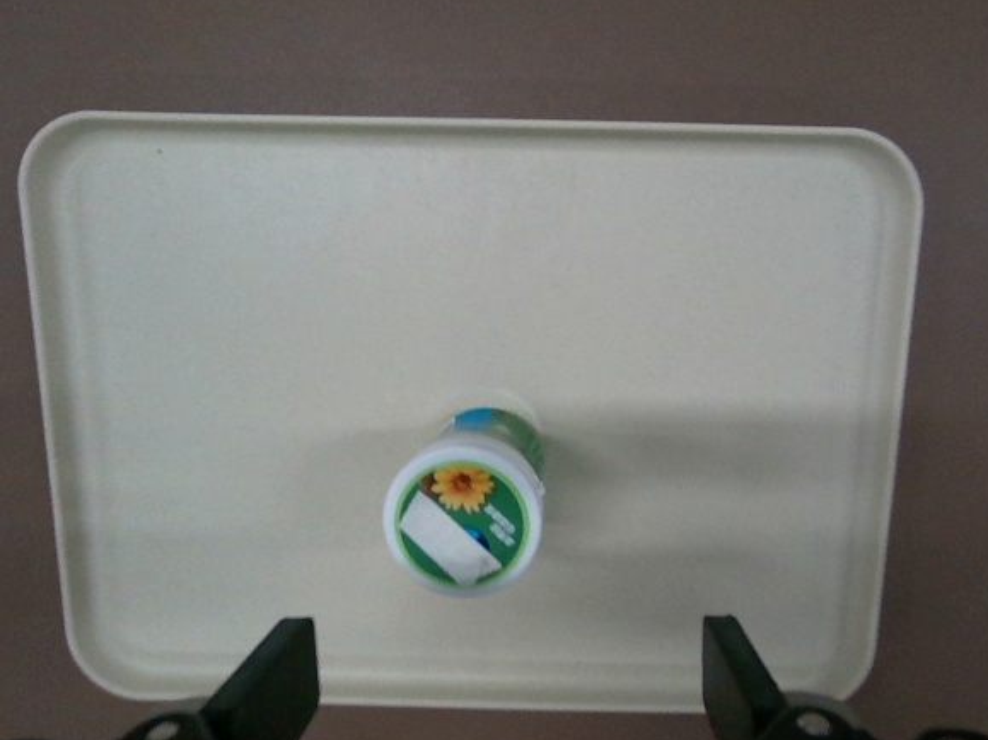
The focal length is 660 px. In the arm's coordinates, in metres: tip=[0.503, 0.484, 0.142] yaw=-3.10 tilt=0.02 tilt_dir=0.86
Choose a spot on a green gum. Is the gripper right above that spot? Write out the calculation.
Green gum: pixel (464, 515)
Going straight down, the gripper lands at: (528, 525)
Offset right in the image ~ -0.021 m
Offset up in the image ~ 0.004 m
Image right, in the arm's axes = (cos(yaw), sin(yaw)) = (cos(-3.10), sin(-3.10)) = (-0.999, -0.042)
Image up, in the arm's axes = (-sin(yaw), cos(yaw)) = (0.042, -0.999)
Move = offset right * image right + offset up * image up = -0.021 * (-0.999, -0.042) + 0.004 * (0.042, -0.999) = (0.021, -0.003) m
Goal = tip + move = (0.503, 0.484) + (0.021, -0.003) = (0.524, 0.481) m
Length of the move = sqrt(0.021**2 + (-0.003)**2) = 0.021 m
Lined up (within 0.02 m)? 0.021 >= 0.02, so no
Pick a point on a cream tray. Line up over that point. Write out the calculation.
Cream tray: pixel (224, 292)
Going straight down, the gripper lands at: (528, 525)
Offset right in the image ~ -0.140 m
Offset up in the image ~ 0.082 m
Image right, in the arm's axes = (cos(yaw), sin(yaw)) = (cos(-3.10), sin(-3.10)) = (-0.999, -0.042)
Image up, in the arm's axes = (-sin(yaw), cos(yaw)) = (0.042, -0.999)
Move = offset right * image right + offset up * image up = -0.140 * (-0.999, -0.042) + 0.082 * (0.042, -0.999) = (0.143, -0.076) m
Goal = tip + move = (0.503, 0.484) + (0.143, -0.076) = (0.646, 0.408) m
Length of the move = sqrt(0.143**2 + (-0.076)**2) = 0.162 m
Already lined up (within 0.02 m)? 0.162 >= 0.02, so no
